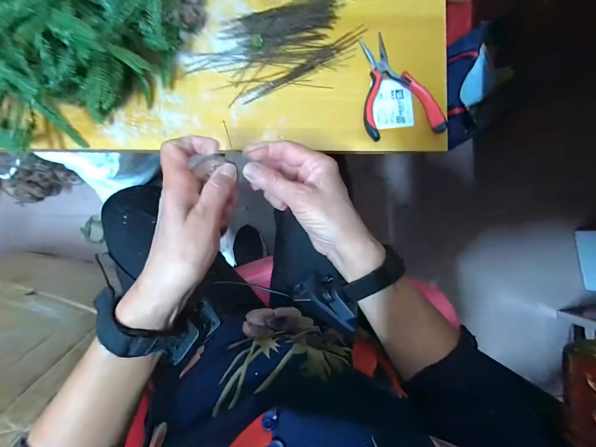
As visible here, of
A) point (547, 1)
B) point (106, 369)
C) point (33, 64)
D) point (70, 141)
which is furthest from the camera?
point (547, 1)

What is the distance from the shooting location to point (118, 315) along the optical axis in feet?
0.656

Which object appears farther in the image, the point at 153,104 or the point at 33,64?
the point at 153,104

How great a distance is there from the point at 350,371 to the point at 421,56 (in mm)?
372

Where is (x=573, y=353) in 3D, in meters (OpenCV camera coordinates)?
(0.260, 0.123, 0.256)

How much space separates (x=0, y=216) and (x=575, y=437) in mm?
1277

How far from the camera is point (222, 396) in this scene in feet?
0.845

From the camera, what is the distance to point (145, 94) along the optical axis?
1.062 ft

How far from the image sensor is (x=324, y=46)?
1.093ft

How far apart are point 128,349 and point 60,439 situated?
0.283 ft

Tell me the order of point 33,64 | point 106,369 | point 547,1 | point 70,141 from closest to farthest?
point 106,369
point 33,64
point 70,141
point 547,1

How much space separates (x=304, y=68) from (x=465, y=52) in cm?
48.7

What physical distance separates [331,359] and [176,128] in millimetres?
314

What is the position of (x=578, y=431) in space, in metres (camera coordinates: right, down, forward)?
(0.256, 0.190, 0.247)

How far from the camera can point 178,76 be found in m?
0.327

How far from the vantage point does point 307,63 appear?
334 millimetres

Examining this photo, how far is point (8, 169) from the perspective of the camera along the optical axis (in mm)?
727

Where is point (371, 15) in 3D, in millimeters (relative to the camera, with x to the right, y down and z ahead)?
(90, -255, 332)

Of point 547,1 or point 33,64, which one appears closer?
point 33,64

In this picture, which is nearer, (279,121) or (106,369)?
(106,369)

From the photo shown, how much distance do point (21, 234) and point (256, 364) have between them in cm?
96.1

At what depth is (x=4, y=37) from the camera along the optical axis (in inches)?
9.64

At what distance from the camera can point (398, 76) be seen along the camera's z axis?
0.323 m
